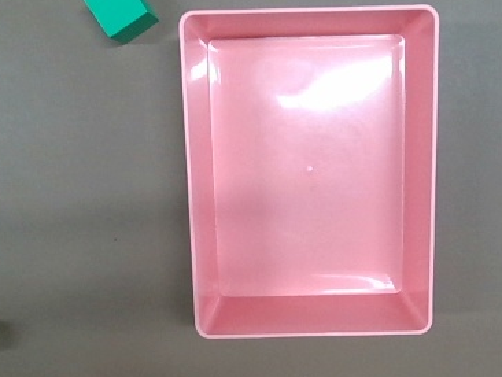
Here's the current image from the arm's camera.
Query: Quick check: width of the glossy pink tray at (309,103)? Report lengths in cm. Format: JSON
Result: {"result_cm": 24.6}
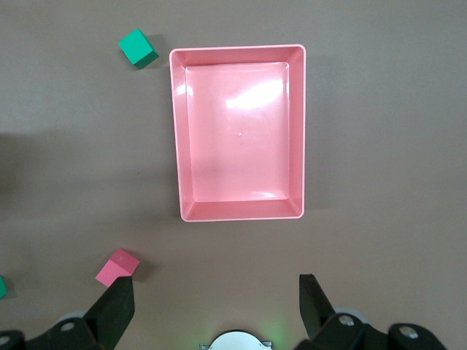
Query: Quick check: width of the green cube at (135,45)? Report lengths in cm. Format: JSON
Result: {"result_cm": 5.2}
